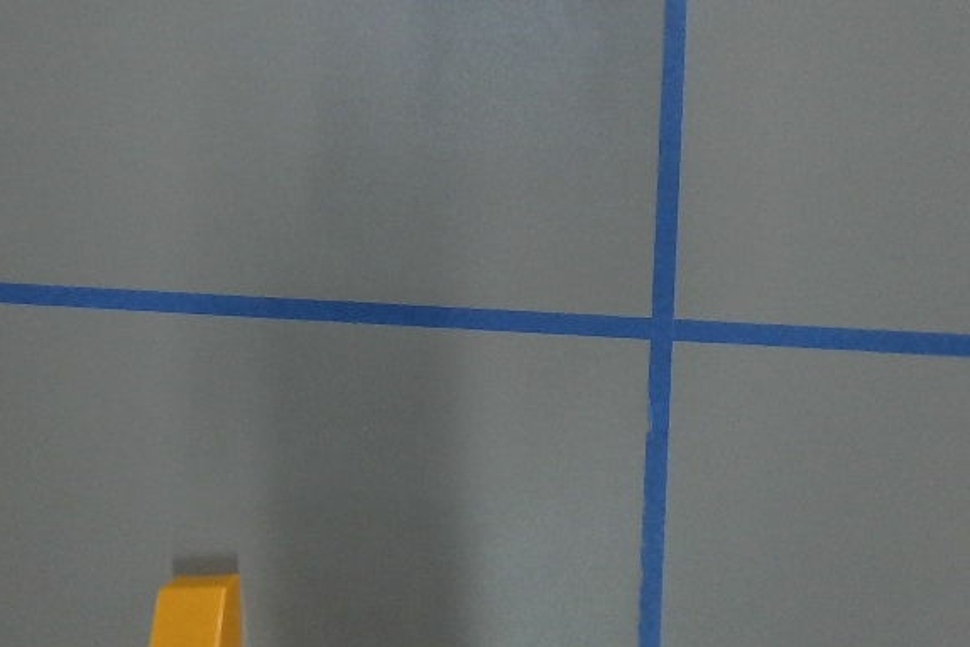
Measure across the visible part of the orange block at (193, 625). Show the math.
Real size: about 3.8 cm
Edges: (152, 625), (240, 625)
Apparent size = 240 - 152 = 88 px
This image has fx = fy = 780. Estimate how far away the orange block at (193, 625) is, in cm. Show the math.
Depth = focal length * real size / apparent size = 780 * 3.8 / 88 = 33.7 cm
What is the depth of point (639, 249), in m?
0.358
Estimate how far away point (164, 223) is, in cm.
37.5
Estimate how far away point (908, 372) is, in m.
0.346
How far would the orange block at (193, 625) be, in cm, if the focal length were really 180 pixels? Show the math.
Depth = focal length * real size / apparent size = 180 * 3.8 / 88 = 7.8 cm
